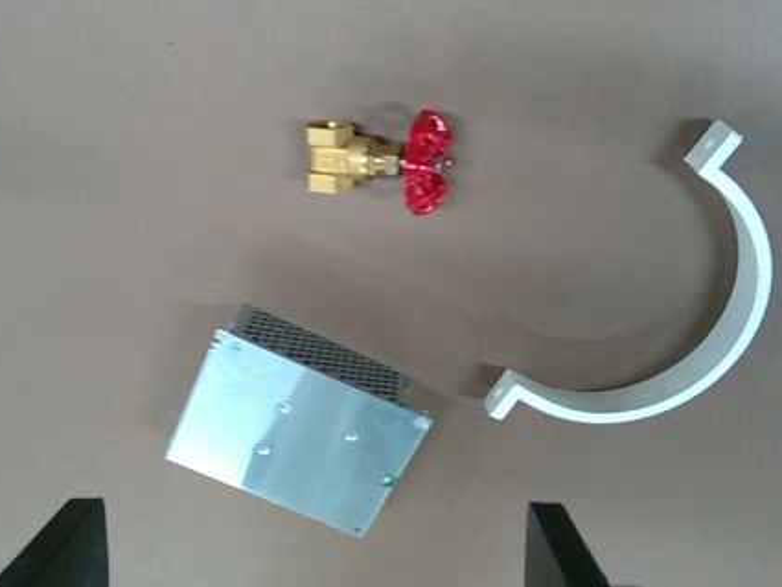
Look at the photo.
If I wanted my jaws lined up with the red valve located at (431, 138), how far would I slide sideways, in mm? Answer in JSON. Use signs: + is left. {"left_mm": -43}
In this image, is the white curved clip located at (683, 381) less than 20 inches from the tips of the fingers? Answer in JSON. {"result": true}
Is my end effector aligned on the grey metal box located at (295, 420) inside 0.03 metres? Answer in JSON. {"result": false}
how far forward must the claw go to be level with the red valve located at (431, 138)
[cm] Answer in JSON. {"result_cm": 18.6}
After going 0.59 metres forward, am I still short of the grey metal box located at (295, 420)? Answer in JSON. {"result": false}
